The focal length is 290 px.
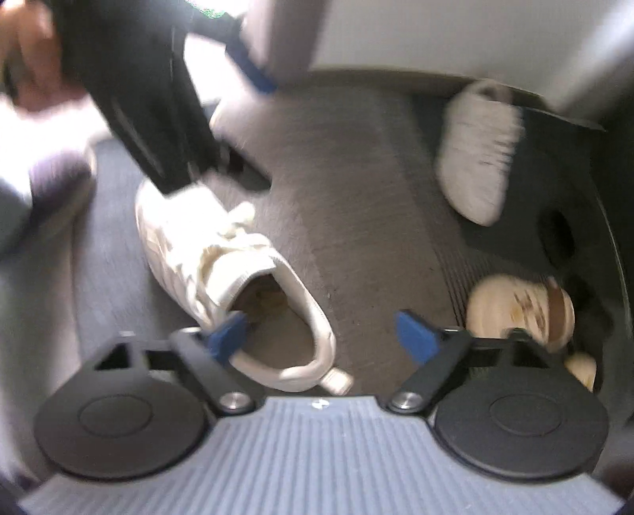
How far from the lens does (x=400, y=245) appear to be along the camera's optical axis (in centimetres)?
38.5

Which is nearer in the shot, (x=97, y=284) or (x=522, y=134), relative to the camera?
(x=97, y=284)

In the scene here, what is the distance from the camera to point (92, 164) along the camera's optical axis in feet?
1.081

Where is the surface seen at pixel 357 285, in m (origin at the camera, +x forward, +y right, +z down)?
(0.358, 0.040, 0.043)

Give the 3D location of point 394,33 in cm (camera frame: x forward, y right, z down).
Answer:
(33.6, 10.1, -31.6)

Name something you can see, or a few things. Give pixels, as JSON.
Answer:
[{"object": "white sneaker", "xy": [222, 254]}]

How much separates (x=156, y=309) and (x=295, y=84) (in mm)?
373

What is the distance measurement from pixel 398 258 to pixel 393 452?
1.140 feet

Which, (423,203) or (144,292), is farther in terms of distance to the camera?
(423,203)

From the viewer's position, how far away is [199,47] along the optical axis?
0.421m

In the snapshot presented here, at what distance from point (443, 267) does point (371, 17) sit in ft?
1.196

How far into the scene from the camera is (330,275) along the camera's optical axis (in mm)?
355

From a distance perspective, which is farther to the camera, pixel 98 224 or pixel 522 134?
pixel 522 134

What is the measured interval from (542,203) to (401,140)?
0.338 m

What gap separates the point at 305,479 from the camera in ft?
0.122

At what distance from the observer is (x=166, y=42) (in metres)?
0.100

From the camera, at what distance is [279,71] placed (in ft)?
1.193

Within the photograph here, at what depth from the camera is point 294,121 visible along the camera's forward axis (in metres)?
0.406
